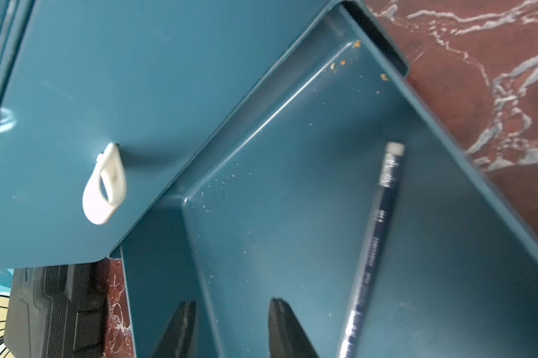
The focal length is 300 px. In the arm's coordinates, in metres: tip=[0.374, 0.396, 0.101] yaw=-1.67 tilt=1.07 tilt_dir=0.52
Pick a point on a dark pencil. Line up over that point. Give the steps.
Dark pencil: at (370, 247)
Where the gripper would land: (349, 296)
Error right in the picture ≈ 0.014 m
Error up in the picture ≈ 0.021 m
Picture right, in the arm's axes = (cos(yaw), sin(yaw)) = (cos(-1.67), sin(-1.67)) = (-0.099, -0.995)
Picture up, in the arm's axes = (-sin(yaw), cos(yaw)) = (0.995, -0.099)
Move = error right * picture right + error up * picture up = 0.014 * (-0.099, -0.995) + 0.021 * (0.995, -0.099) = (0.020, -0.016) m
Goal = tip + move = (0.374, 0.396) + (0.020, -0.016) = (0.394, 0.380) m
Length of the move = sqrt(0.020^2 + (-0.016)^2) = 0.026 m
Lined up already (within 0.02 m)? 0.026 >= 0.02, so no
